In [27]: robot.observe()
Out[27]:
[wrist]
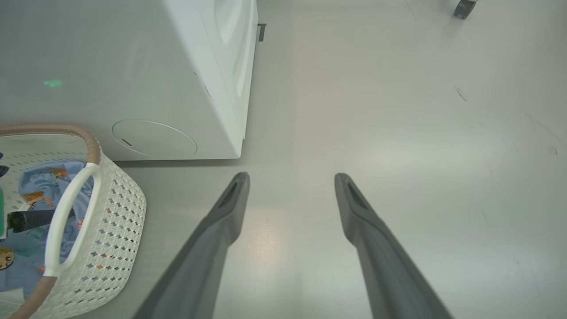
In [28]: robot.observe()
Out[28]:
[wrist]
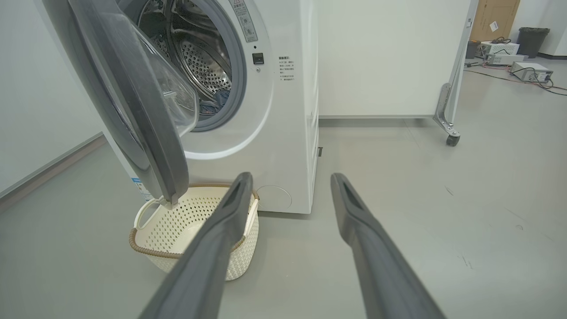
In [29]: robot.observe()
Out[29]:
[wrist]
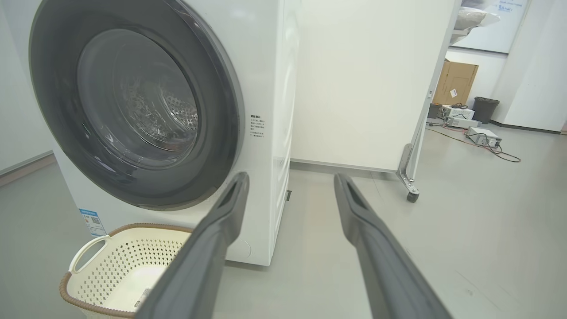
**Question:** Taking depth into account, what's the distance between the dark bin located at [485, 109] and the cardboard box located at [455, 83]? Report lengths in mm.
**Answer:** 444 mm.

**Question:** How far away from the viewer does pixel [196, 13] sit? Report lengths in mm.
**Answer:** 326 mm.

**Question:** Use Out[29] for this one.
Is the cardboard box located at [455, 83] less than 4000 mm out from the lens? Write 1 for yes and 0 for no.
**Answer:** 1

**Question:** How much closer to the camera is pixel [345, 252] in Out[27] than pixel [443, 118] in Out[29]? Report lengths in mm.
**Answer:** 2032 mm.

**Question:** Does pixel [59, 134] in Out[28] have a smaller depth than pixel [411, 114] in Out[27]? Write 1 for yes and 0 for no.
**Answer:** 0

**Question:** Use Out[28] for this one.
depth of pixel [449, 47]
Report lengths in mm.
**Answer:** 822 mm.

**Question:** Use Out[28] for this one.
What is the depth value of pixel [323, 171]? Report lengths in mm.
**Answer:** 818 mm.

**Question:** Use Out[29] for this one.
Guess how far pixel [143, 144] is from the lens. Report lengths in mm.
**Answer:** 460 mm.

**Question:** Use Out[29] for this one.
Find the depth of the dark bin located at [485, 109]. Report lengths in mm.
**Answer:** 2302 mm.

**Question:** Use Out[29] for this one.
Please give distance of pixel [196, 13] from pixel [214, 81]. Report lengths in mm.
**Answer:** 102 mm.

